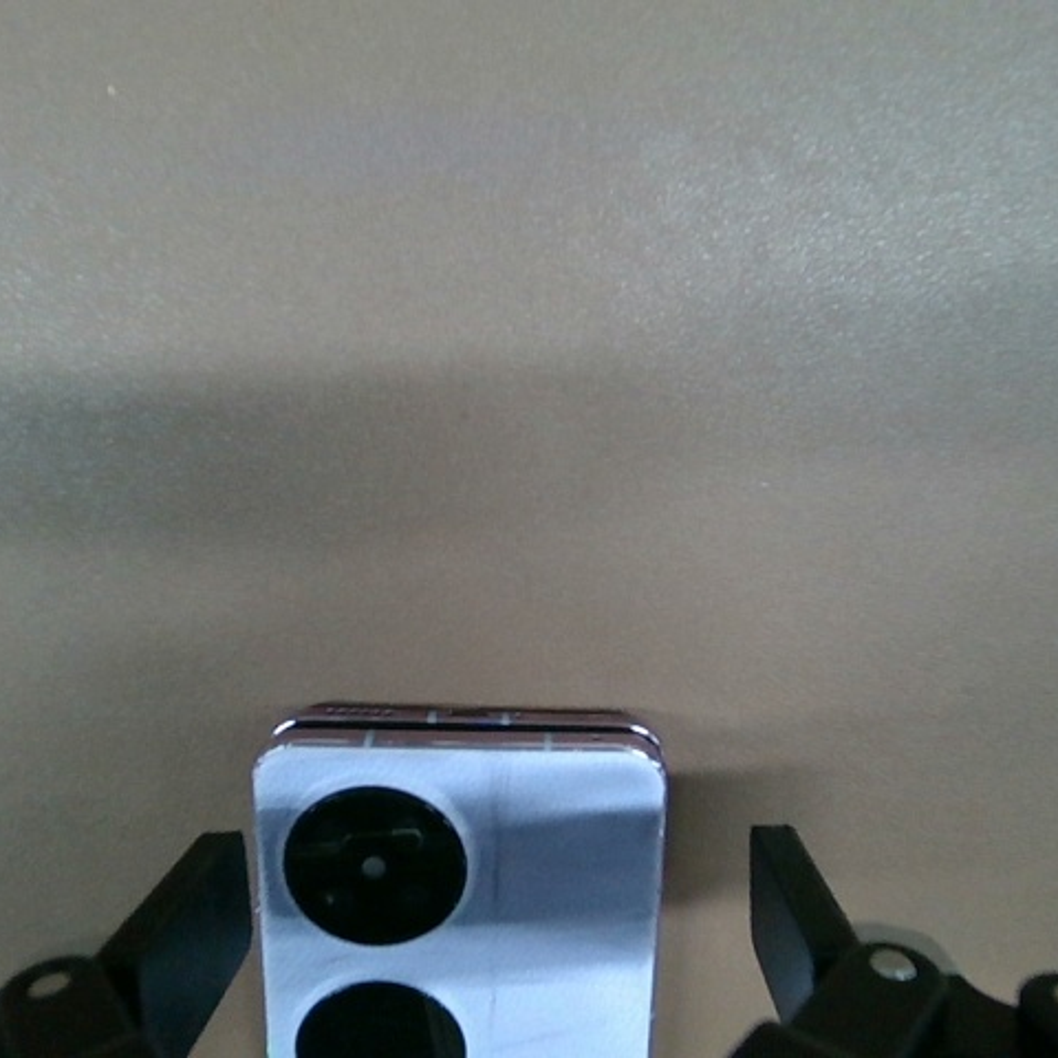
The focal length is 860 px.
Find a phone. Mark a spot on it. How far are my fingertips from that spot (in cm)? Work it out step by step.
Where the fingertips would meet: at (500, 843), depth ≈ 16.4 cm
Phone: at (461, 882), depth ≈ 15.2 cm
Forward = object depth − fingertip depth = 15.2 − 16.4 = -1.2 cm
Right of the fingertips ≈ -0.6 cm
Down from the fingertips ≈ 0.3 cm
Distance = √(forward² + right² + down²) = √((-1.2)² + (-0.6)² + 0.3²) = 1.4 cm
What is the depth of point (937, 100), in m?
0.14
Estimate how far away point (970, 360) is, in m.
0.15
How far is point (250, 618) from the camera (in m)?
0.16
